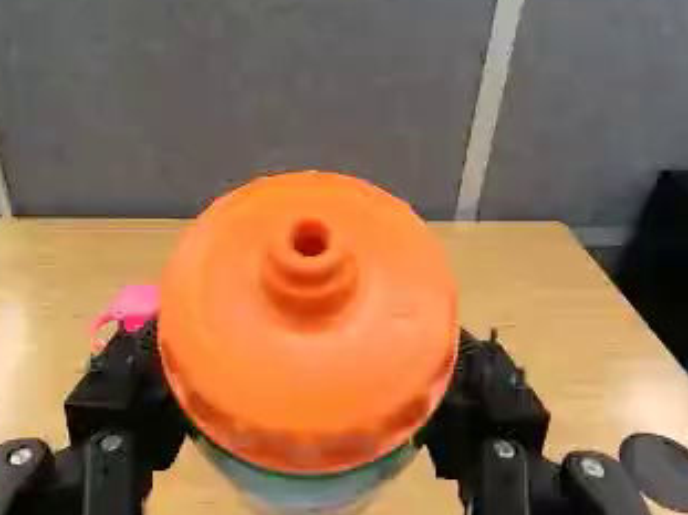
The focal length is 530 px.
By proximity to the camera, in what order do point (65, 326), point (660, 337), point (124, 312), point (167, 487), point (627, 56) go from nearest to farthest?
1. point (124, 312)
2. point (167, 487)
3. point (65, 326)
4. point (627, 56)
5. point (660, 337)

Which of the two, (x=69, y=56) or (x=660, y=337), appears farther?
(x=660, y=337)

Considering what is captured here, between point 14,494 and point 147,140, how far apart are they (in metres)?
0.86

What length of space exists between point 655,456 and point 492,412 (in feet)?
2.00

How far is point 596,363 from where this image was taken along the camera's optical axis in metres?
0.74

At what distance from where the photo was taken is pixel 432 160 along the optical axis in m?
0.96

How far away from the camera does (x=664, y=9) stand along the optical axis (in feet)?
2.78

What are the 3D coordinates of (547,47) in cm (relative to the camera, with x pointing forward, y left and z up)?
(86.4, -33.0, 34.5)

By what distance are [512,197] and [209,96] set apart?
0.59 m

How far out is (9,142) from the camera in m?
0.85

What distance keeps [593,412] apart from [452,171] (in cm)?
47.3

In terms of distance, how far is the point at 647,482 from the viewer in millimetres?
599

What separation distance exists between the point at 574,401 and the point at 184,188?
698 millimetres

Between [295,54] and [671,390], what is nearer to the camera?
[671,390]

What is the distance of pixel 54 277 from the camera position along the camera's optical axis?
79.0cm

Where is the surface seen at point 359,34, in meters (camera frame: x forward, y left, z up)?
(0.817, -0.022, 0.356)

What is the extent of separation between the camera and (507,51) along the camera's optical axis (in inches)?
33.83

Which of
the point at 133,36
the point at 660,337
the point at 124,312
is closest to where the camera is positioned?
the point at 124,312

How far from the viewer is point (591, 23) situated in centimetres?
84.9

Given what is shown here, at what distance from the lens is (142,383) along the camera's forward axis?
13.7cm

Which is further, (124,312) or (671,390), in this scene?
(671,390)

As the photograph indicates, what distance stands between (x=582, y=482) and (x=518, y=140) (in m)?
0.91

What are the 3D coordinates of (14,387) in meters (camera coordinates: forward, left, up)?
(0.620, 0.402, -0.159)
